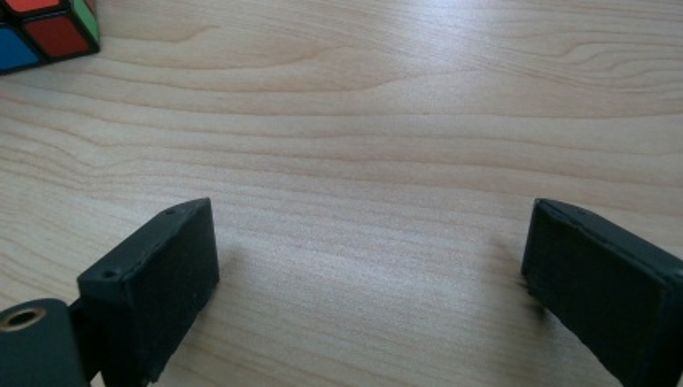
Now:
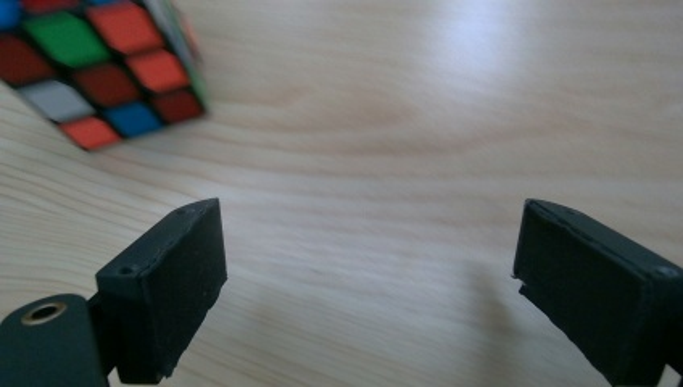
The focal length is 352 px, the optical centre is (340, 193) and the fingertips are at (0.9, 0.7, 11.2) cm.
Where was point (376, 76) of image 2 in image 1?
[287, 13]
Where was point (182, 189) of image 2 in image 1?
[65, 127]
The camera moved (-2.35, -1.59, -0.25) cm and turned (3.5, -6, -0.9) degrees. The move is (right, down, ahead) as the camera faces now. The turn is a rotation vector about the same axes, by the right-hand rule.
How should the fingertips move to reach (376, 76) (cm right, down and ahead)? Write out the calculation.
In image 1: (287, 13)
Lens distortion: small
Without the rotation = (287, 13) rotated by (-3.5, 6, 0.9) degrees = (328, 40)
Disparity in x = 328 - 376 = -48 px
Pixels from centre = 328 - 340 = -12 px
Depth = (focal length · move right - pixels from centre · move ahead) / disparity = (352 · (-2.35) - (-12) · (-0.25)) / (-48) = (-827.2 - 3) / (-48) = -830.2 / (-48) = 17.3 cm
Right of the camera = (x - centre x) · depth / focal length = (376 - 340) · 17.3 / 352 = 1.8 cm
Down from the camera = (y - centre y) · depth / focal length = (76 - 193) · 17.3 / 352 = -5.8 cm
Offset = (right, down, depth) - fingertips = (1.8, -5.8, 17.3) - (0.9, 0.7, 11.2) = (0.9, -6.5, 6.1) cm
Is that point where the fingertips would close? no
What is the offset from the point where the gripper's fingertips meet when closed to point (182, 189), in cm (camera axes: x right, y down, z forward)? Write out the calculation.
In image 1: (65, 127)
Lens distortion: small
Without the rotation = (65, 127) rotated by (-3.5, 6, 0.9) degrees = (123, 149)
Disparity in x = 123 - 182 = -59 px
Pixels from centre = 123 - 340 = -217 px
Depth = (focal length · move right - pixels from centre · move ahead) / disparity = (352 · (-2.35) - (-217) · (-0.25)) / (-59) = (-827.2 - 54.25) / (-59) = -881.45 / (-59) = 14.9 cm
Right of the camera = (x - centre x) · depth / focal length = (182 - 340) · 14.9 / 352 = -6.7 cm
Down from the camera = (y - centre y) · depth / focal length = (189 - 193) · 14.9 / 352 = -0.2 cm
Offset = (right, down, depth) - fingertips = (-6.7, -0.2, 14.9) - (0.9, 0.7, 11.2) = (-7.6, -0.9, 3.7) cm
Is that point where the fingertips would close? no
